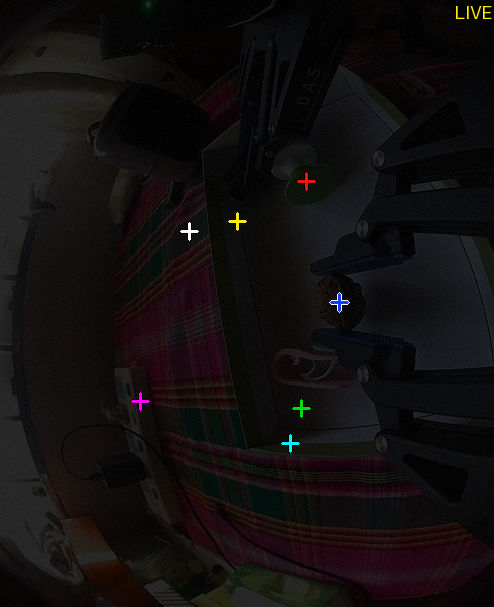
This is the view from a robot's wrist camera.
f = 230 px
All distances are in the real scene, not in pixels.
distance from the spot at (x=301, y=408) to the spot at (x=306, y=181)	5.6in
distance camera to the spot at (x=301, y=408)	5.5in
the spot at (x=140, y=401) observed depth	10.1in
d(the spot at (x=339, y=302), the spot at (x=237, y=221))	4.7in
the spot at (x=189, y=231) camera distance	9.3in
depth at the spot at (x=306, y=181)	4.8in
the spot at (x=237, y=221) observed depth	7.1in
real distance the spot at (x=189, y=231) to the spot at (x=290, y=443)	8.6in
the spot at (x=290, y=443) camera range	4.6in
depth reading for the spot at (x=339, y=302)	3.8in
